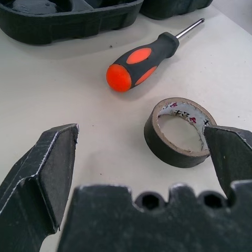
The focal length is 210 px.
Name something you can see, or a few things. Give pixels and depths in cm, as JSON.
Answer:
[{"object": "small dark grey tape roll", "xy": [178, 131], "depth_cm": 15.8}]

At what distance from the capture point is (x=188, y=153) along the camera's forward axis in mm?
131

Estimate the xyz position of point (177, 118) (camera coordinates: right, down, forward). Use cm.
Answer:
(4.1, -0.6, 16.7)

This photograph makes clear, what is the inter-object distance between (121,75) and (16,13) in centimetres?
8.5

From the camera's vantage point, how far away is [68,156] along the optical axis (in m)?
0.09

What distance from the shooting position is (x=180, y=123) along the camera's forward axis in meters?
0.17

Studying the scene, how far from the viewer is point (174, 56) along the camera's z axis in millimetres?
213

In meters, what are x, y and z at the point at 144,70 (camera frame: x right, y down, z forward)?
(0.015, -0.046, 0.170)

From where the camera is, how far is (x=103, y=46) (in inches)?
7.55

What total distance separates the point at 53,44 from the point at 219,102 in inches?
6.18

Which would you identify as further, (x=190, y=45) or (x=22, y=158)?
(x=190, y=45)

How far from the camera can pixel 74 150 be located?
0.334 feet

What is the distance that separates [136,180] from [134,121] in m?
0.04

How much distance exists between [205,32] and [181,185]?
254mm

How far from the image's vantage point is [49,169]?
0.214 feet

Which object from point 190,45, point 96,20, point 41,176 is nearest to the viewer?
point 41,176

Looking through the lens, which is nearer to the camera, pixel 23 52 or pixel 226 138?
pixel 226 138

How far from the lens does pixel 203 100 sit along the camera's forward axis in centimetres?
18.6
